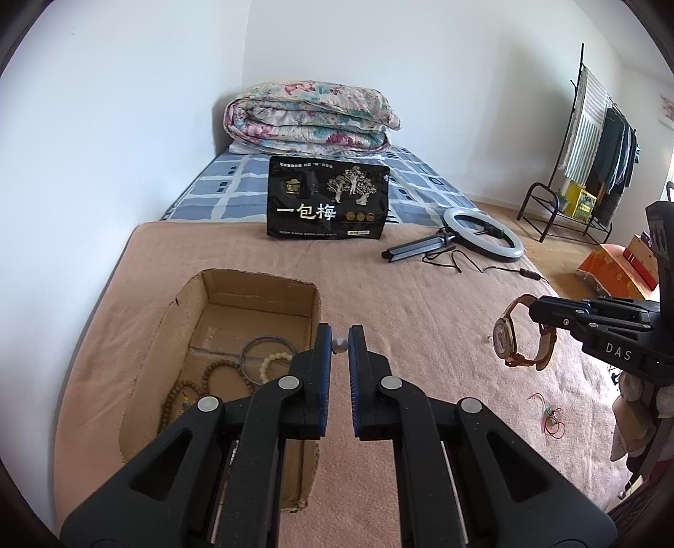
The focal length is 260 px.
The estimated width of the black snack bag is 15.1 centimeters.
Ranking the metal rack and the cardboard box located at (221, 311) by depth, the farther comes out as the metal rack.
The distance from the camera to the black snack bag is 47.4 centimeters.
